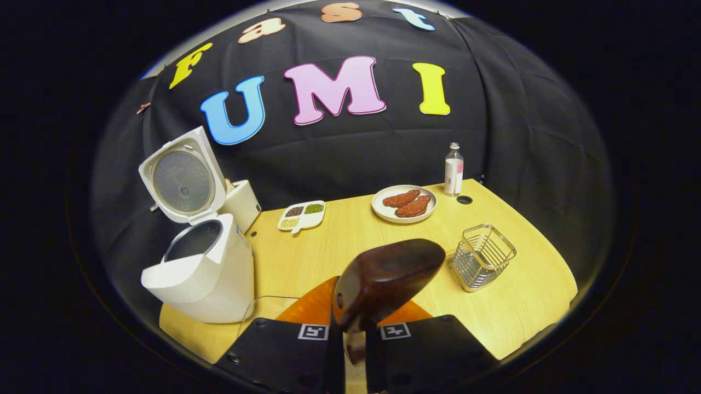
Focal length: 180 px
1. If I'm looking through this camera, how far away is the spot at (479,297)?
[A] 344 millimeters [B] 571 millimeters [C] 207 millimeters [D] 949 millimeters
[C] 207 millimeters
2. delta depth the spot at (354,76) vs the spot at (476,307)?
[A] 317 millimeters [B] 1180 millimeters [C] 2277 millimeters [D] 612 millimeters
[A] 317 millimeters
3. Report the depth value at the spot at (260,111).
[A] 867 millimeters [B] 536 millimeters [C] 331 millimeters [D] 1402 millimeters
[B] 536 millimeters
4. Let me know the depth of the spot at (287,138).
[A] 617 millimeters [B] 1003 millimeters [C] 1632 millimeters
[A] 617 millimeters
